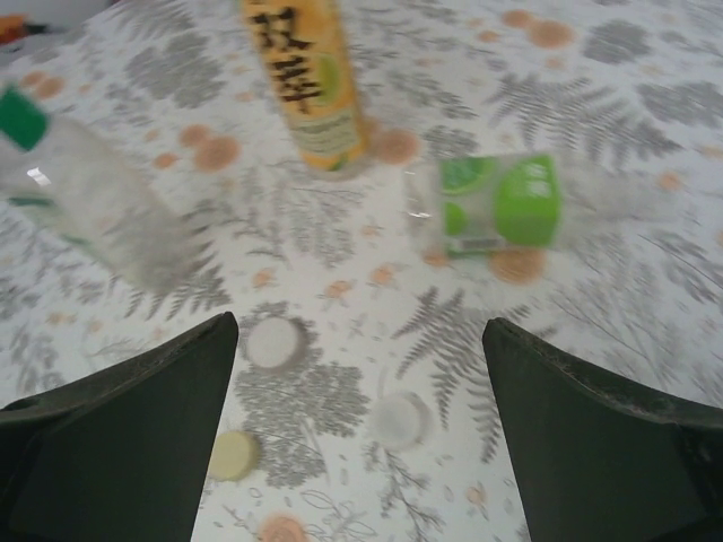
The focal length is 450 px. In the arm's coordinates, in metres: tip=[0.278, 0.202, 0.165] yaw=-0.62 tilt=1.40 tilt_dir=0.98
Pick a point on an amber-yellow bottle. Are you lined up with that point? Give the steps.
Amber-yellow bottle: pixel (299, 40)
Where the gripper would land if lowered vertically: (401, 420)
Gap right in the picture ≈ -0.042 m
Gap up in the picture ≈ 0.198 m
Picture right, in the arm's axes = (cos(yaw), sin(yaw)) = (cos(-0.62), sin(-0.62)) = (0.814, -0.581)
Picture up, in the arm's axes = (-sin(yaw), cos(yaw)) = (0.581, 0.814)
Move = gap right * picture right + gap up * picture up = -0.042 * (0.814, -0.581) + 0.198 * (0.581, 0.814) = (0.081, 0.186) m
New position = tip + move = (0.278, 0.202) + (0.081, 0.186) = (0.359, 0.388) m
Length of the move = sqrt(0.081^2 + 0.186^2) = 0.203 m
Lined up (within 0.02 m)? 0.203 >= 0.02, so no
